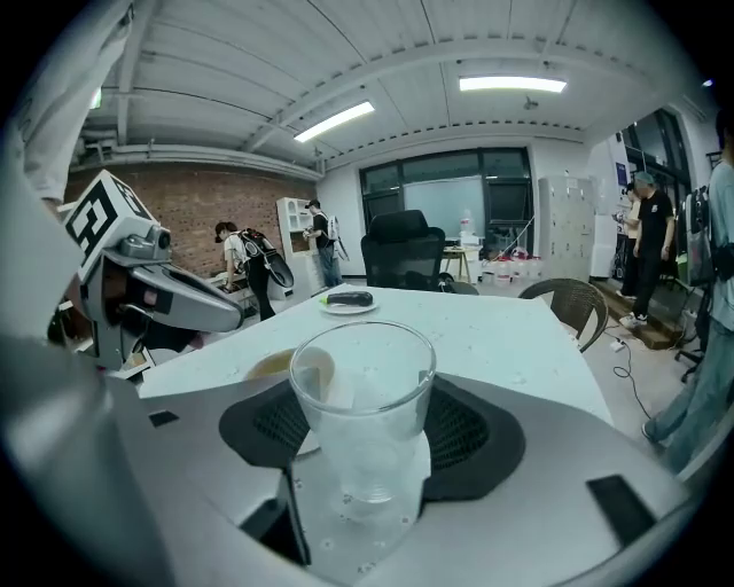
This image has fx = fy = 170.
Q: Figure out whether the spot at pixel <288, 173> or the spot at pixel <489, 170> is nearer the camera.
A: Going with the spot at pixel <489, 170>.
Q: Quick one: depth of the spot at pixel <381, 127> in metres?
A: Roughly 2.45 metres.
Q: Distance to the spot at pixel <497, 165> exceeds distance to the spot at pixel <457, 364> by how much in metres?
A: Approximately 2.24 metres.
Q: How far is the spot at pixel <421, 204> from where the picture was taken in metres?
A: I'd estimate 3.39 metres.
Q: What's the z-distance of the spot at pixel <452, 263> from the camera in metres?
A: It's roughly 2.54 metres from the lens.
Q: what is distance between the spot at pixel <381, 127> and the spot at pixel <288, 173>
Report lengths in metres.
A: That's roughly 2.08 metres.
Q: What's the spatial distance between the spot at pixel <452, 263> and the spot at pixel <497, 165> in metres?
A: They're about 2.28 metres apart.
